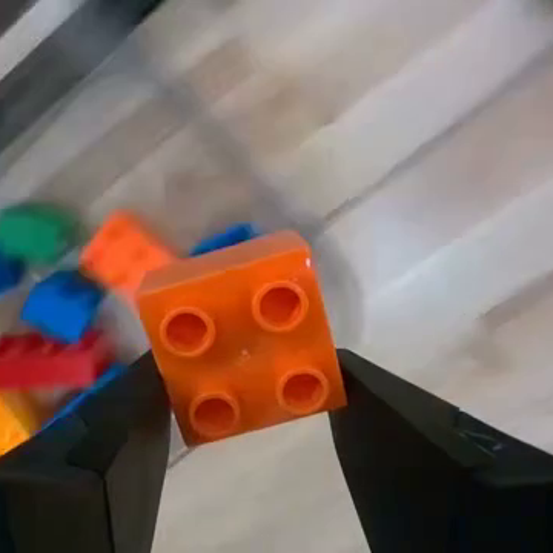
To grasp the tiny blue one-stud block at column 63, row 301, the gripper must open about 3.5 centimetres.
For the small orange brick at column 234, row 317 versus the tiny blue one-stud block at column 63, row 301, the deeper object is the tiny blue one-stud block.
The segment joining the small orange brick at column 234, row 317 and the tiny blue one-stud block at column 63, row 301 has a length of 17.8 centimetres.
